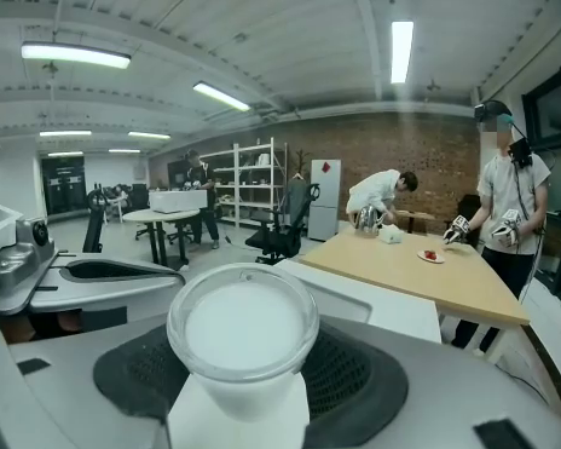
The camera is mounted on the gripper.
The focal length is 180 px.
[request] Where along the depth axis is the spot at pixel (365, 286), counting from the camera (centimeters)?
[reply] I'd estimate 61.9 cm.
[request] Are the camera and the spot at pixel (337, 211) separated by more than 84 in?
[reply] yes
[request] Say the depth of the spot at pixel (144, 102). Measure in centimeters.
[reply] It's roughly 255.6 cm from the lens.
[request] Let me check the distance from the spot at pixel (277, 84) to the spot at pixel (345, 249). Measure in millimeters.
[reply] About 3157 mm.
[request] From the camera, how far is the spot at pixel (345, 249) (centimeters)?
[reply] I'd estimate 98.6 cm.
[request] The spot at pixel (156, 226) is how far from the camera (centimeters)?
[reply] Maybe 180.8 cm.
